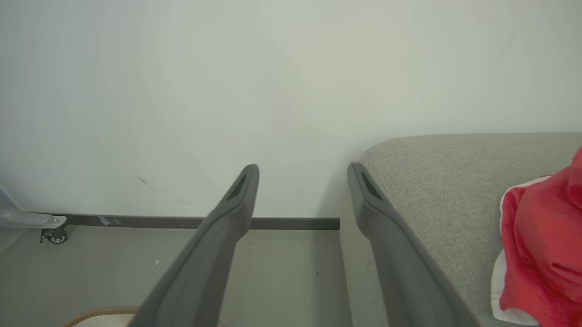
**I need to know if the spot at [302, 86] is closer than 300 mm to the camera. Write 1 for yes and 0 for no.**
0

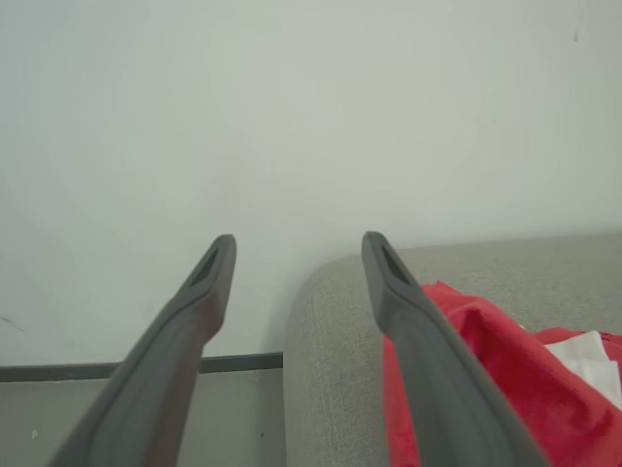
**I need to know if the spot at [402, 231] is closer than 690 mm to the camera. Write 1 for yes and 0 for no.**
1

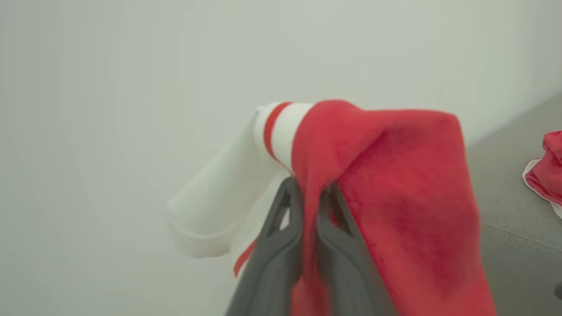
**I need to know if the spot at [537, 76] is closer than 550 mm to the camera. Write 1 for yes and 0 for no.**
0

